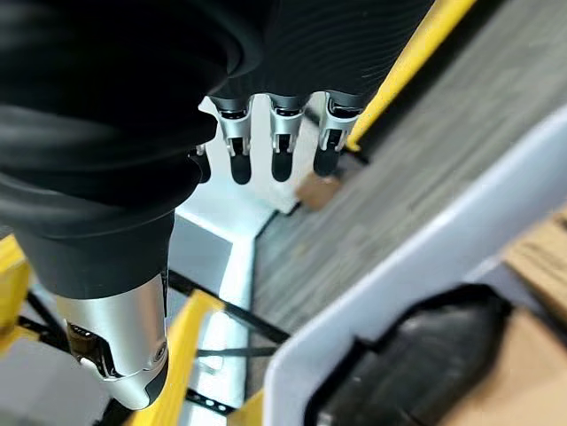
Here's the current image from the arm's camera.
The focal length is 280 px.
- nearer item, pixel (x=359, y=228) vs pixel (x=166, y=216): pixel (x=166, y=216)
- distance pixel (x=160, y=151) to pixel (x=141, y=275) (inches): 1.6
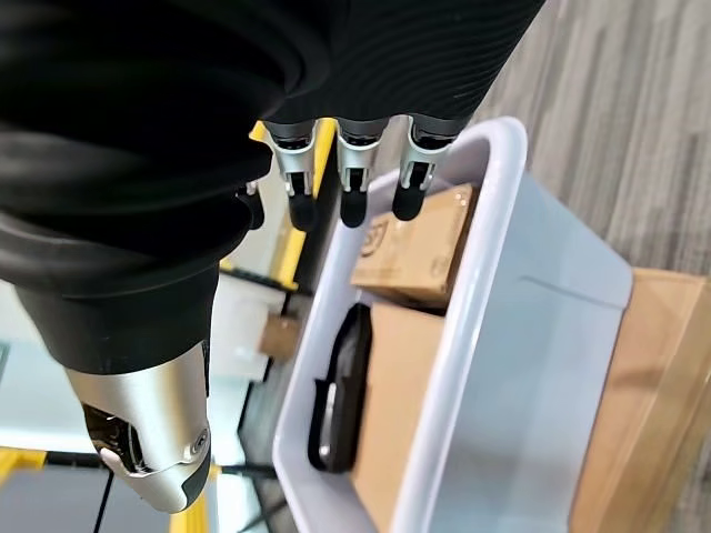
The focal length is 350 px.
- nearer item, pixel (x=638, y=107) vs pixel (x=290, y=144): pixel (x=290, y=144)
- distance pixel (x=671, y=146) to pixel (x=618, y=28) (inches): 10.4
